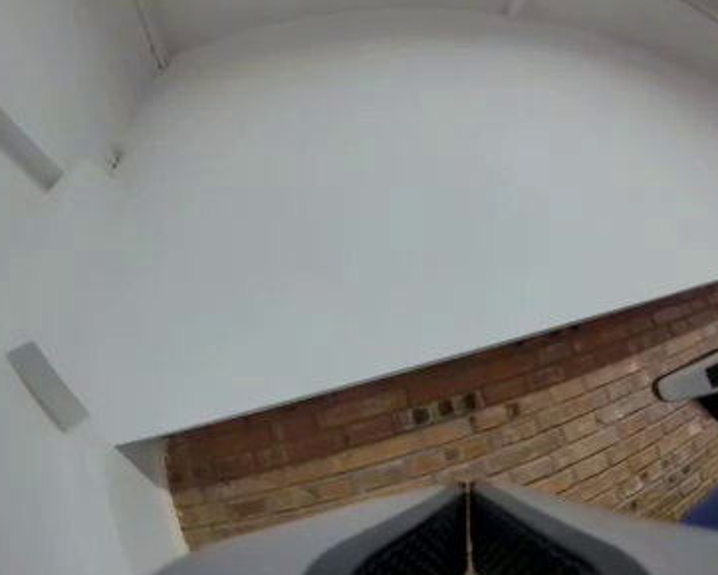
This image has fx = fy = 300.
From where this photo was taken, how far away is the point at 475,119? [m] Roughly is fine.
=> 0.84 m
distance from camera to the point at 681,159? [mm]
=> 733 mm
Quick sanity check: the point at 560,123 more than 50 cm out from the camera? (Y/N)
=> Y
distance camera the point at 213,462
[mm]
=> 721 mm
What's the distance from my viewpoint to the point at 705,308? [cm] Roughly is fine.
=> 64 cm
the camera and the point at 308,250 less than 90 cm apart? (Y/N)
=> Y
